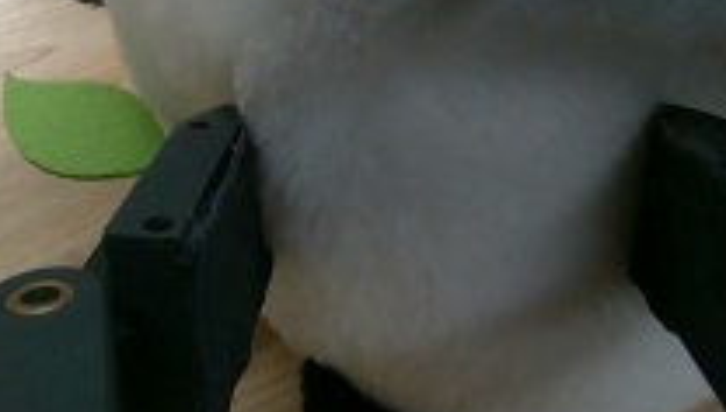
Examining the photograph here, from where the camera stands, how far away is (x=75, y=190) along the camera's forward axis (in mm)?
167

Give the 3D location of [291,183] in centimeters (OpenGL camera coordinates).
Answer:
(-0.9, 0.3, -9.3)

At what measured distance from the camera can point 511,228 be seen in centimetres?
9.0

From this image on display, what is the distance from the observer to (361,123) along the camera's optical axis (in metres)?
0.09

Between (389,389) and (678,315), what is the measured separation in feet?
0.12

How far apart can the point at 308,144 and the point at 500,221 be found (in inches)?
0.96

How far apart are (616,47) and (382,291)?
4.0 cm

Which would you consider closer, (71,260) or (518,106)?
(518,106)

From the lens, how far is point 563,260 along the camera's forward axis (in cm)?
9.2

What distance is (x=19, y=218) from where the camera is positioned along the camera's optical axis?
0.16 meters

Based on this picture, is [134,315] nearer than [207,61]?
Yes

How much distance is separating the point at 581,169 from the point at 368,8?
0.101 feet

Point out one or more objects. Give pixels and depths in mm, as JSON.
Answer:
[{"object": "green felt leaf", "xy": [78, 127], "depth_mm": 176}, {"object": "black-and-white plush panda", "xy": [420, 309], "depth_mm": 94}]

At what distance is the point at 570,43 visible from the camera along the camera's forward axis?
0.275 ft

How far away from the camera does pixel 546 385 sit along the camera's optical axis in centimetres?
9.9

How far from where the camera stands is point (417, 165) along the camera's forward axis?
0.09 m

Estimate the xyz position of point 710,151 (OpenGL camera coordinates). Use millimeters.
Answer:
(37, 6, -79)

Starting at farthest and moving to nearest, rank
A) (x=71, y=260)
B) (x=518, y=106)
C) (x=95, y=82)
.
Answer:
(x=95, y=82) → (x=71, y=260) → (x=518, y=106)
